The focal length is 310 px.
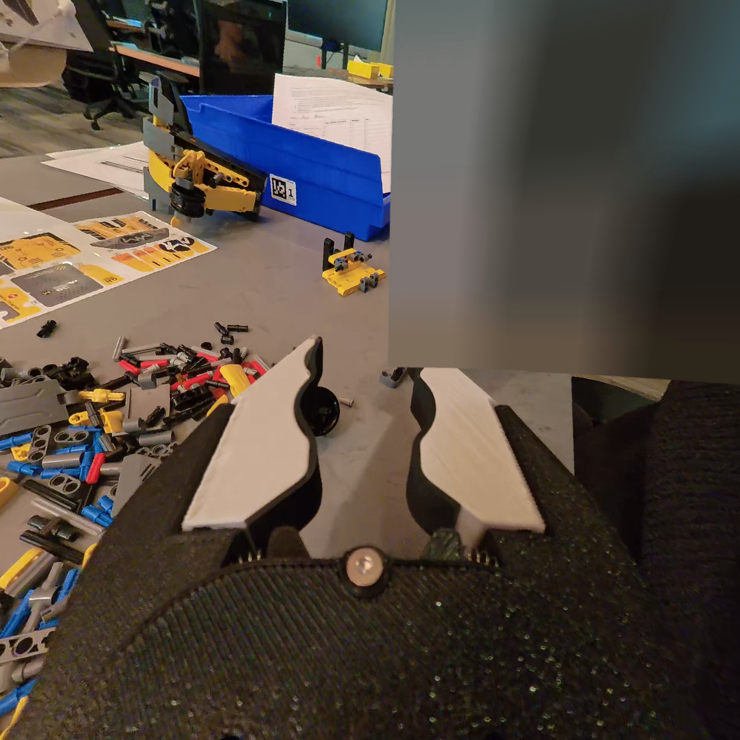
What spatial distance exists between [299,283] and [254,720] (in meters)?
0.33

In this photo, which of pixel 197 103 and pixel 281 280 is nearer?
pixel 281 280

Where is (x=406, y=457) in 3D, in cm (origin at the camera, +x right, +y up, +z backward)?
(2.4, -5.8, -20.5)

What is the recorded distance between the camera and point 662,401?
8.10 inches

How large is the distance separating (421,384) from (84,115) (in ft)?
16.02

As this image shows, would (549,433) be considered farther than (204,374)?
Yes

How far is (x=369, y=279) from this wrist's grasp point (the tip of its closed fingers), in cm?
19.4

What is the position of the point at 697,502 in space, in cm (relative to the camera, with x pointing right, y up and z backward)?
(16.7, -6.7, -15.8)

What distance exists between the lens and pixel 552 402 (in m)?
0.26

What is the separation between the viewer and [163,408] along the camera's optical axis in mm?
195

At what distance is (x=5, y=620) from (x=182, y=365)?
0.14m

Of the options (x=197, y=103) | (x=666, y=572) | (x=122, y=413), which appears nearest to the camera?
(x=666, y=572)

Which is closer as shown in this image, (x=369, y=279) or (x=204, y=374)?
(x=204, y=374)

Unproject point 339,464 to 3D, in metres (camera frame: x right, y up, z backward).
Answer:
(-0.019, -0.059, -0.194)

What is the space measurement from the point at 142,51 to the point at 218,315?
249.1 cm

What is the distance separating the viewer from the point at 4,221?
12.24 inches

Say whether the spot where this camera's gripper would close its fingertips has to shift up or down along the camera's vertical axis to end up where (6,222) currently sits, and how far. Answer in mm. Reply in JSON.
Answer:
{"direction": "up", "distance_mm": 132}

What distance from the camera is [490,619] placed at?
0.05m

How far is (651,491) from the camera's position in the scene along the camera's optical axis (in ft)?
0.59

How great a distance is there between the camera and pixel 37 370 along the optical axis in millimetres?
196

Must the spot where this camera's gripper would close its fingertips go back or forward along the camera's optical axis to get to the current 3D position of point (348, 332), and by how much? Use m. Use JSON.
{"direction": "forward", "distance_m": 0.133}

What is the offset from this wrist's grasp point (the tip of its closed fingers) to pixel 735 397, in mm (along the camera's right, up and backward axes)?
(198, -29, -16)

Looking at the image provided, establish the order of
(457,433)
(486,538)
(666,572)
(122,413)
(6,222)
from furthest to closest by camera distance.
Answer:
(6,222) → (122,413) → (666,572) → (457,433) → (486,538)

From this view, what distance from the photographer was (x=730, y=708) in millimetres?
112

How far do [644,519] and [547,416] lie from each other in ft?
0.30

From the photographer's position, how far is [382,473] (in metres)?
0.19

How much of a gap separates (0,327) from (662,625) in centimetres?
43.3
